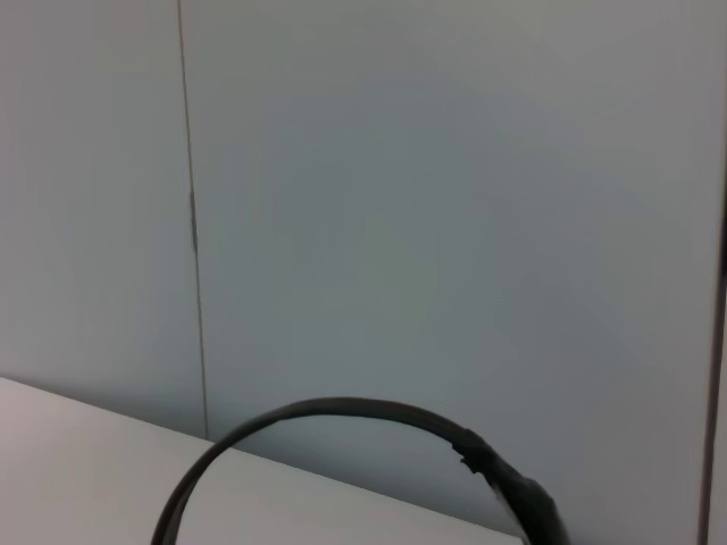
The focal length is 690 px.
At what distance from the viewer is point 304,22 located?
1.535 feet

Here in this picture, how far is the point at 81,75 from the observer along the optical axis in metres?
0.59

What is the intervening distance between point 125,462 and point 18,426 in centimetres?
13.7

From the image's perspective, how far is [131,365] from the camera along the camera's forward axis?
0.63 metres

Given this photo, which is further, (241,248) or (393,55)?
(241,248)

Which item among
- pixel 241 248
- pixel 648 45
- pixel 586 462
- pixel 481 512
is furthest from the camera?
pixel 241 248

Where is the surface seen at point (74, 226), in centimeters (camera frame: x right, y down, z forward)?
(-27.0, -4.3, 63.2)

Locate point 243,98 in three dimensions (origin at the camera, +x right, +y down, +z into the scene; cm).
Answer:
(-9.4, -13.0, 50.8)

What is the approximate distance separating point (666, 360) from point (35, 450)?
46.8 centimetres

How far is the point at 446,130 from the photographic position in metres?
0.42

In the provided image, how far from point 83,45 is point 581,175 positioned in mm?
436

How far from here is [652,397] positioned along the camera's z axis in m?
0.38

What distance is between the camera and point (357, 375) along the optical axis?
49.3 cm

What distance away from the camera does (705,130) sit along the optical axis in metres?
0.34

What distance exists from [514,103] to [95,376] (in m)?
0.47

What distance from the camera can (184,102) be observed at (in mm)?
541

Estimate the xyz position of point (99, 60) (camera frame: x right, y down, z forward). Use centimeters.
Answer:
(-22.7, -17.9, 58.1)

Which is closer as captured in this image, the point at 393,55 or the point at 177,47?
the point at 393,55

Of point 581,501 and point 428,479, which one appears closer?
point 581,501

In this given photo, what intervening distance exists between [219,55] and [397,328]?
0.24 m

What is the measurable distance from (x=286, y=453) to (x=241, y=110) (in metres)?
0.27

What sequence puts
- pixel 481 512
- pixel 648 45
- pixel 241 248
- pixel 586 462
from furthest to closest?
1. pixel 241 248
2. pixel 481 512
3. pixel 586 462
4. pixel 648 45

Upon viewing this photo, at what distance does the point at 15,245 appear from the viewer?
679 millimetres
